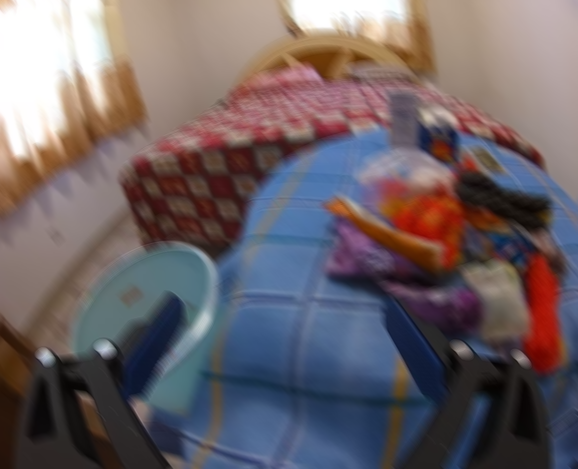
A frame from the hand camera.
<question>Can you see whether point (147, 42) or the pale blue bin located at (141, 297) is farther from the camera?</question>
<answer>point (147, 42)</answer>
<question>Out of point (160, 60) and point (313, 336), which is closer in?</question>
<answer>point (313, 336)</answer>
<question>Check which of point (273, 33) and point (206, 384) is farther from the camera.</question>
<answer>point (273, 33)</answer>
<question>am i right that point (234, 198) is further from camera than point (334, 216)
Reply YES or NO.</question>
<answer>YES</answer>
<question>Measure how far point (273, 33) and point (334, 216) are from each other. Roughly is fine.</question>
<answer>around 2678mm</answer>
